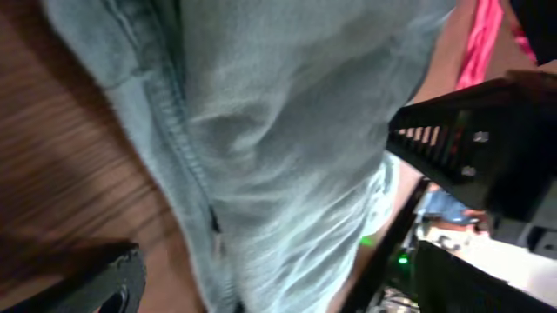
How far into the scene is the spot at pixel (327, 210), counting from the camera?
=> It's roughly 0.136 m from the lens.
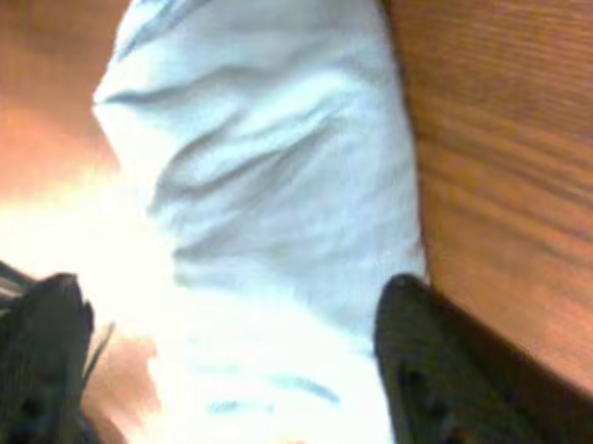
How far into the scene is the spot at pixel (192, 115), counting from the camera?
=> It's roughly 0.226 m from the lens.
